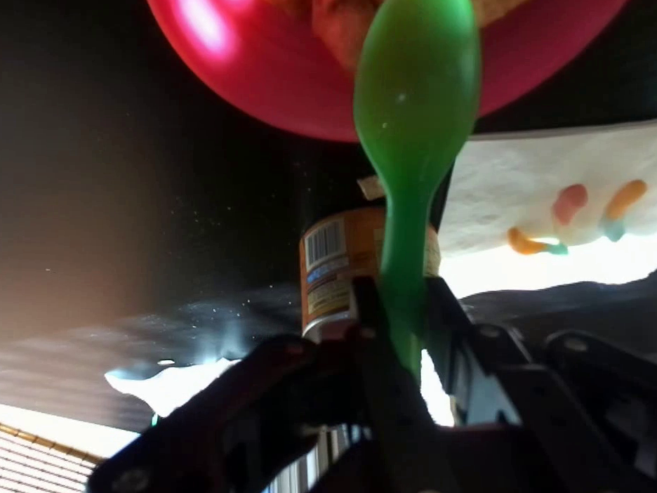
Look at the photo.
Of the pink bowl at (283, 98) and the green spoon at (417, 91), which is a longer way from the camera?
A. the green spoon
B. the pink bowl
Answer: B
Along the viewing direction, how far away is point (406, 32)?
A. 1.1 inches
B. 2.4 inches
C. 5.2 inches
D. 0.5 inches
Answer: C
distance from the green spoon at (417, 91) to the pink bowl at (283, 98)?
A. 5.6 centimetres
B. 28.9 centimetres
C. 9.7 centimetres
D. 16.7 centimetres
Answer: A
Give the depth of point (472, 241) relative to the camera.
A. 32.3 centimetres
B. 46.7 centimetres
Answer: A
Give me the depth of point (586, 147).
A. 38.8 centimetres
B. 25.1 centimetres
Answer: B
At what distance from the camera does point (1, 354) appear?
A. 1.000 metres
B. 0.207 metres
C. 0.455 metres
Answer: C
